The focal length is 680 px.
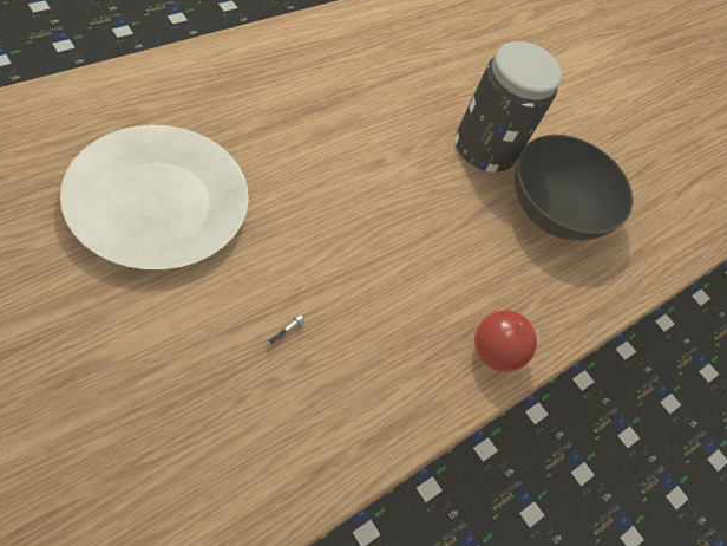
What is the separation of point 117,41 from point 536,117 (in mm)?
1413

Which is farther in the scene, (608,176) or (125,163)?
(608,176)

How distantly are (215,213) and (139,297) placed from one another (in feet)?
0.381

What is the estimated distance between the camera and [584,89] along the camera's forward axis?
93.5 cm

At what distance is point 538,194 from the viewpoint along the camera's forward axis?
0.810 metres

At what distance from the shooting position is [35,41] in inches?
68.37

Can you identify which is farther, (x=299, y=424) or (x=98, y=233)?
(x=98, y=233)

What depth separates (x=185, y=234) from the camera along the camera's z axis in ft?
2.241

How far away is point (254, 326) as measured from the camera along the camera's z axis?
65.2 cm

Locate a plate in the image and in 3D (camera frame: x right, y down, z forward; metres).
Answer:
(154, 196), at (-0.213, -0.078, 0.698)

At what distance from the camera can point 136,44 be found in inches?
70.99

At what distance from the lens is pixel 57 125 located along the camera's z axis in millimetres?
723

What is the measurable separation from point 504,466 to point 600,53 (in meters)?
0.843

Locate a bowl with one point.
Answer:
[571,188]

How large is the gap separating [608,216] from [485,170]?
15.3 centimetres

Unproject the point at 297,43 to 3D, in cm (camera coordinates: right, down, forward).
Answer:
(-8.3, -29.1, 86.3)

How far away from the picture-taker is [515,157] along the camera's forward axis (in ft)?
2.626

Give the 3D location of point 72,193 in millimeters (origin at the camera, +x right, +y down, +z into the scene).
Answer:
(-282, -77, 667)

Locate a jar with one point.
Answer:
(508, 105)

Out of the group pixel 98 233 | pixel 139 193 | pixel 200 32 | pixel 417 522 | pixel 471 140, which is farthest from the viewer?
pixel 200 32
